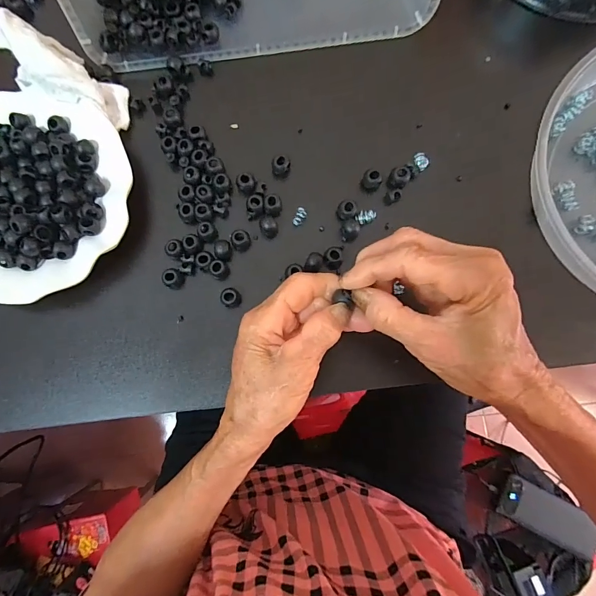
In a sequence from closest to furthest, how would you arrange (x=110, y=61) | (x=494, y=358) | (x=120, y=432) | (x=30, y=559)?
(x=494, y=358) < (x=110, y=61) < (x=30, y=559) < (x=120, y=432)

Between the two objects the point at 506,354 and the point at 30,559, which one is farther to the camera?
the point at 30,559

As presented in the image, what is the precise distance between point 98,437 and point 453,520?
1273 mm

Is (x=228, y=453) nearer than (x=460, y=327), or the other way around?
(x=460, y=327)

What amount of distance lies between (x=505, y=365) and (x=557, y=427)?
50 millimetres

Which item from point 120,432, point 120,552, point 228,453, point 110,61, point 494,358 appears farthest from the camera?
point 120,432

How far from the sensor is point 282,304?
0.236 m

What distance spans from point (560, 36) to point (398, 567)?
0.485m

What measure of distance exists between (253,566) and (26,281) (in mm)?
278

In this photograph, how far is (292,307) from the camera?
0.241 m

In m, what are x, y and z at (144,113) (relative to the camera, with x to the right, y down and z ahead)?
(-0.141, -0.166, 0.320)

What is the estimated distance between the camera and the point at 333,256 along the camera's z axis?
29.2 cm

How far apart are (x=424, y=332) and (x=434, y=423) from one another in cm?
32.8

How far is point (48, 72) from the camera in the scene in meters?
0.271

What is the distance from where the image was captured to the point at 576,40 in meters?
0.374

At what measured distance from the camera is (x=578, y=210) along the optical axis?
0.308 meters

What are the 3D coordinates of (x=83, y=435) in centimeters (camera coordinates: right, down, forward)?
(-78.6, 50.4, 122.2)

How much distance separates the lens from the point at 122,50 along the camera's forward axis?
0.313 m

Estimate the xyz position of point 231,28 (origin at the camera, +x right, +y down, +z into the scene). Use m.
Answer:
(-0.063, -0.243, 0.331)

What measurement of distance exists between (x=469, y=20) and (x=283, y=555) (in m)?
0.491

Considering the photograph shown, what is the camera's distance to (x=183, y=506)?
254mm

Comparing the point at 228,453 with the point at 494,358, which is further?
the point at 228,453

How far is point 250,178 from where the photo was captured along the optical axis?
0.298m
